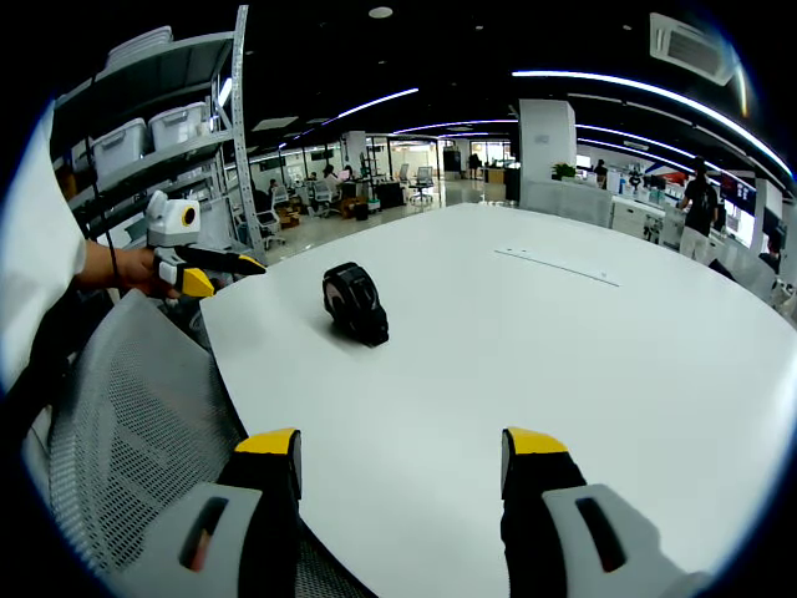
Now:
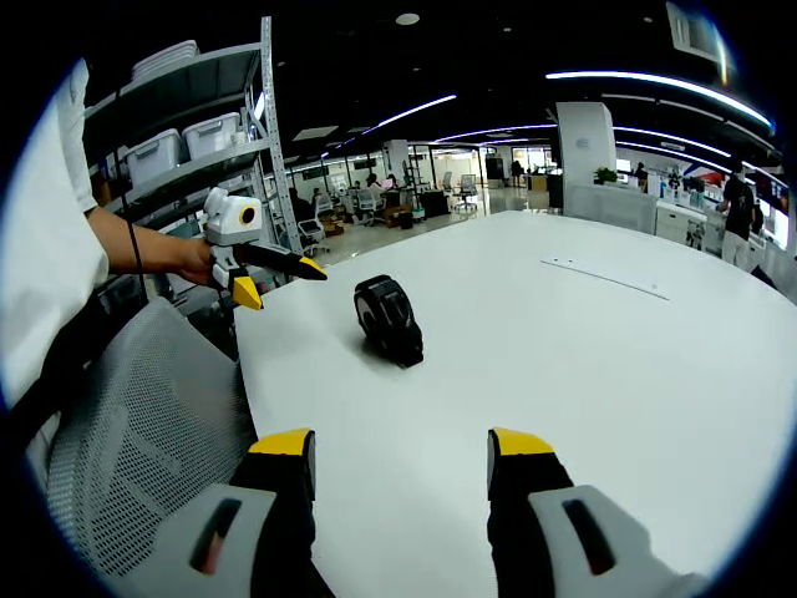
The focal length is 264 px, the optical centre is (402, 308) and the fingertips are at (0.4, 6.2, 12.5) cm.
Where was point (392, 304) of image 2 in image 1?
[360, 288]
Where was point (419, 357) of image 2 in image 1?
[385, 336]
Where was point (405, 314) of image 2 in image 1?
[372, 298]
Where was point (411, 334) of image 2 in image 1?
[377, 316]
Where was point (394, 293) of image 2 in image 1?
[361, 279]
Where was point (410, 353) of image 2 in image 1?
[377, 333]
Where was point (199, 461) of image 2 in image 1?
[191, 451]
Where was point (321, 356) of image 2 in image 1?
[291, 340]
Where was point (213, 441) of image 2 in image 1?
[199, 432]
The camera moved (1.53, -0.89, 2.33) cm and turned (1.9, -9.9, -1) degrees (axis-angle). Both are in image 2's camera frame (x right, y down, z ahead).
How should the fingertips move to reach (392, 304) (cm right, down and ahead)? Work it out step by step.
Same point in image 1: (360, 288)
Lens distortion: small
Without the rotation = (360, 288) rotated by (-1.9, 9.9, 1) degrees = (406, 297)
Disparity in x = 406 - 392 = 14 px
Pixels from centre = 406 - 402 = 4 px
Depth = (focal length * move right - pixels from centre * move ahead) / disparity = (264 * 1.53 - 4 * 2.33) / 14 = (403.92 - 9.32) / 14 = 394.6 / 14 = 28.2 cm
Right of the camera = (x - centre x) * depth / focal length = (392 - 402) * 28.2 / 264 = -1.1 cm
Down from the camera = (y - centre y) * depth / focal length = (304 - 308) * 28.2 / 264 = -0.4 cm
From the fingertips = (right, down, depth) - fingertips = (-1.1, -0.4, 28.2) - (0.4, 6.2, 12.5) = (-1.5, -6.6, 15.7) cm
Between the fingers? no
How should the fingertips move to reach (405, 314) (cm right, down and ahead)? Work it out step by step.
Same point in image 1: (372, 298)
Lens distortion: small
Without the rotation = (372, 298) rotated by (-1.9, 9.9, 1) degrees = (418, 307)
Disparity in x = 418 - 405 = 13 px
Pixels from centre = 418 - 402 = 16 px
Depth = (focal length * move right - pixels from centre * move ahead) / disparity = (264 * 1.53 - 16 * 2.33) / 13 = (403.92 - 37.28) / 13 = 366.64 / 13 = 28.2 cm
Right of the camera = (x - centre x) * depth / focal length = (405 - 402) * 28.2 / 264 = 0.3 cm
Down from the camera = (y - centre y) * depth / focal length = (314 - 308) * 28.2 / 264 = 0.6 cm
From the fingertips = (right, down, depth) - fingertips = (0.3, 0.6, 28.2) - (0.4, 6.2, 12.5) = (-0.1, -5.6, 15.7) cm
Between the fingers? no
